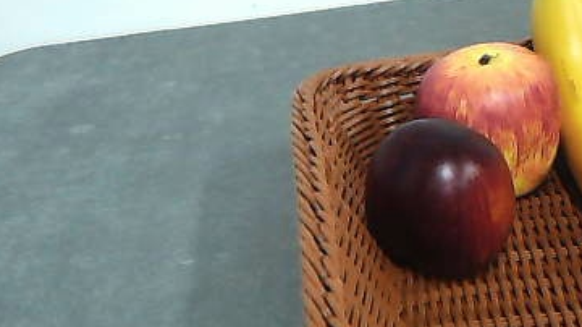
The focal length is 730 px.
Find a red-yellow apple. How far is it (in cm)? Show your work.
Pixel: (490, 86)
Edges: (442, 57), (557, 149)
Size in pixels = √((557 − 442)² + (149 − 57)²) = 147 px
True size ≈ 7.0 cm
Distance = focal length × true size / size in pixels = 730 × 7.0 / 147 = 34.8 cm
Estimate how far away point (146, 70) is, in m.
0.623
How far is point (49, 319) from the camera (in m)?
0.341
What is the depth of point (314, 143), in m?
0.328
